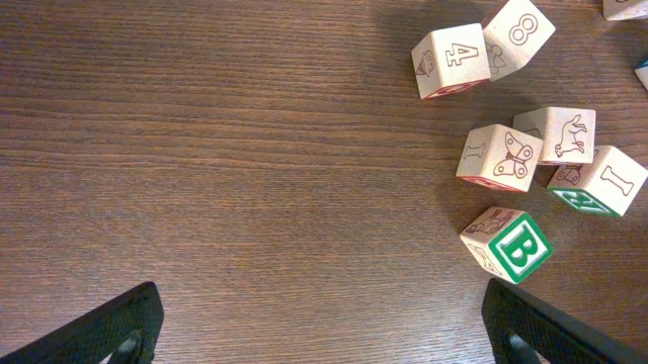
Looking at the picture, what's the actual width of the green block located at (520, 248)?
1: 2.8 centimetres 2: 1.6 centimetres 3: 5.0 centimetres 4: 8.8 centimetres
1: 2.8 centimetres
How far back from the lens is the green block located at (520, 248)?
1: 37.7 centimetres 2: 8.5 centimetres 3: 17.9 centimetres
3: 17.9 centimetres
